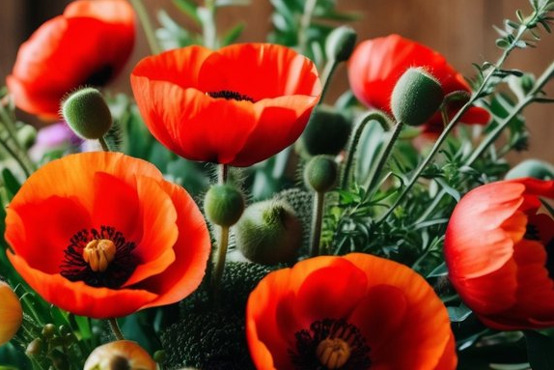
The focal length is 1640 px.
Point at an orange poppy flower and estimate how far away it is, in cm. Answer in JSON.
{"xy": [350, 339], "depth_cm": 69.9}
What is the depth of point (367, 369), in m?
0.700
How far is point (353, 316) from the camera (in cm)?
69.7
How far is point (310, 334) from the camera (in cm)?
69.8
